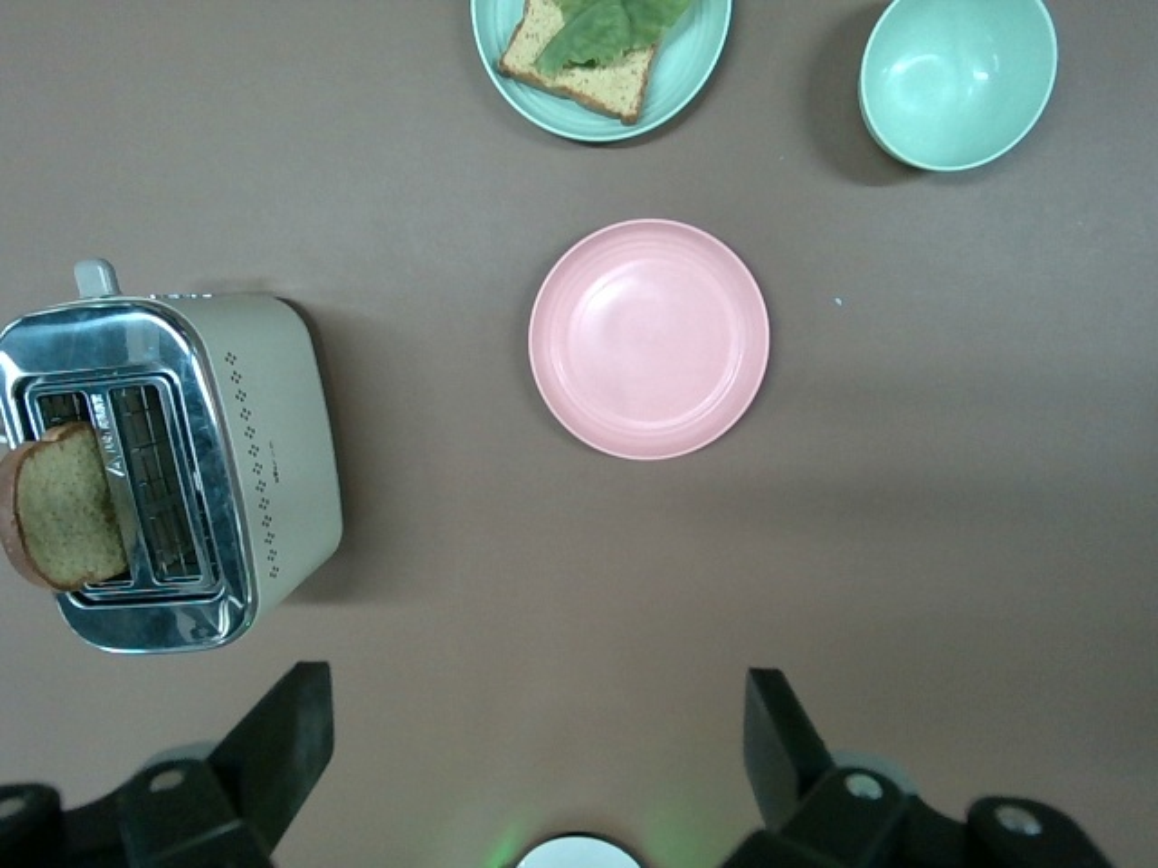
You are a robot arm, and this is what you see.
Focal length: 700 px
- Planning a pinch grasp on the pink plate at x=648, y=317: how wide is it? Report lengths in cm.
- ~20.0 centimetres
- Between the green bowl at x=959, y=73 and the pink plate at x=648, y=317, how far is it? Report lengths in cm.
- ~29.7 centimetres
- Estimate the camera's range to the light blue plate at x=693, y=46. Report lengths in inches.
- ~21.3 inches
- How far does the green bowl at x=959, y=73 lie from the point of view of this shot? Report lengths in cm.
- ~52.8 centimetres
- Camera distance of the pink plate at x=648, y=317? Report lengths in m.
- ~0.598 metres
